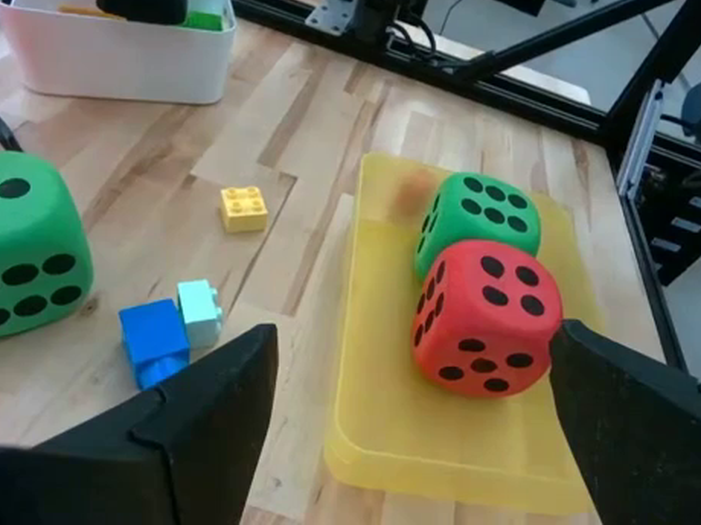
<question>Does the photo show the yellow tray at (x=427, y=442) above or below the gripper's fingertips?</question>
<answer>below</answer>
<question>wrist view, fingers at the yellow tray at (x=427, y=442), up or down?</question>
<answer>down</answer>
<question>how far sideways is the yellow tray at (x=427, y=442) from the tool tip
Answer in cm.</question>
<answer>3.0 centimeters right</answer>
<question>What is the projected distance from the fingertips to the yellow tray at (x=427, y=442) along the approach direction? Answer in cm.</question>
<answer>approximately 16.5 centimeters</answer>
